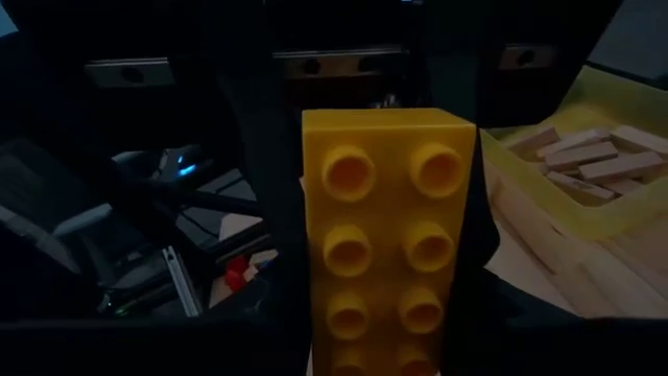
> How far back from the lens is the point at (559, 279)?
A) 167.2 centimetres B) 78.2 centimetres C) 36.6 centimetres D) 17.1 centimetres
C
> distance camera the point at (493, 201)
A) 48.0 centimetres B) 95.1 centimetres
A
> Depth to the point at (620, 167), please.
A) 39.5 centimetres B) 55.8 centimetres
A
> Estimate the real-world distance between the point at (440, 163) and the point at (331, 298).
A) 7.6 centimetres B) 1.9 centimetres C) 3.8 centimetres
C
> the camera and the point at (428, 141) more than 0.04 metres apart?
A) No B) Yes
B
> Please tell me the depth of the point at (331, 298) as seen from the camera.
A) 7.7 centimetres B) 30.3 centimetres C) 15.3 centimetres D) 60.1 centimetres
A
